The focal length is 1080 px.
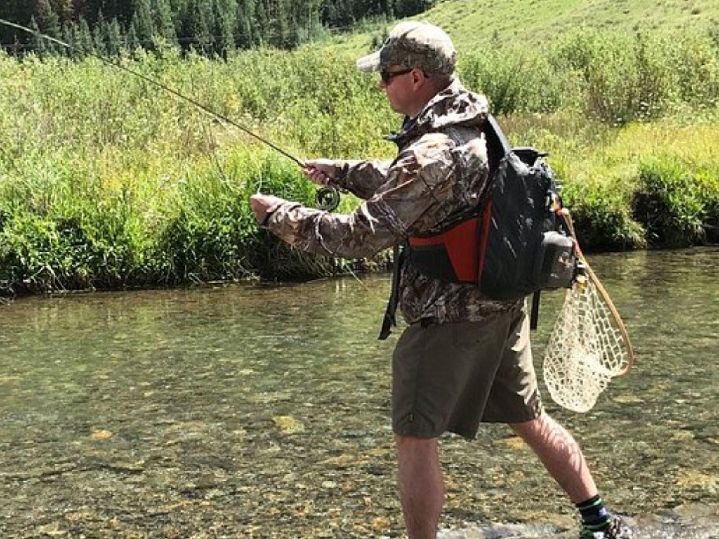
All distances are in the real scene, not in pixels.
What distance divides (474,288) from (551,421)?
3.27ft

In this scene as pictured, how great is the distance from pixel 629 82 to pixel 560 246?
31801 millimetres

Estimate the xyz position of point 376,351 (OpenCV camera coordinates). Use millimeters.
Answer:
(171, 867, 11336)

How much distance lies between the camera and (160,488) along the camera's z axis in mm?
6727

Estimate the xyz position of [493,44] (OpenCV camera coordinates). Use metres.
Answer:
(6.81, -11.46, 56.56)

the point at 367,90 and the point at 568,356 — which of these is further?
the point at 367,90

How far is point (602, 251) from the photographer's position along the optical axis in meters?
20.0

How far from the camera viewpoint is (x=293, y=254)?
58.7 feet

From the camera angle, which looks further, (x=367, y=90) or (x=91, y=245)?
(x=367, y=90)

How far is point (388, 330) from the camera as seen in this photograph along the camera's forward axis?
15.7 feet

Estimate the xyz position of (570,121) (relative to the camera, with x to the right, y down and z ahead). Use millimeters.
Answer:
(6076, -4258, 32008)

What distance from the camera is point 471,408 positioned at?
485 cm

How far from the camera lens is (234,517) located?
6.12m

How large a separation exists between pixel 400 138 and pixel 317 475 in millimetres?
2916

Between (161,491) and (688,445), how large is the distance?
3.47 meters

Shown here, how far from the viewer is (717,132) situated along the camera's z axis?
82.7ft

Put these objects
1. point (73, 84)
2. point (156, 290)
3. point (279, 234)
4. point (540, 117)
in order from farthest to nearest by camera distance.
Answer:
point (540, 117) > point (73, 84) > point (156, 290) > point (279, 234)

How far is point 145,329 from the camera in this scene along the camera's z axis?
1327cm

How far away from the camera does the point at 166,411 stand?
892cm

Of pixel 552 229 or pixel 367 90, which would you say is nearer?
pixel 552 229

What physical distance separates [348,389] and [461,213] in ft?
16.5

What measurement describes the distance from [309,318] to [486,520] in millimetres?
7933

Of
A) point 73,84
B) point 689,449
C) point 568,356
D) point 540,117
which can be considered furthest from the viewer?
point 540,117
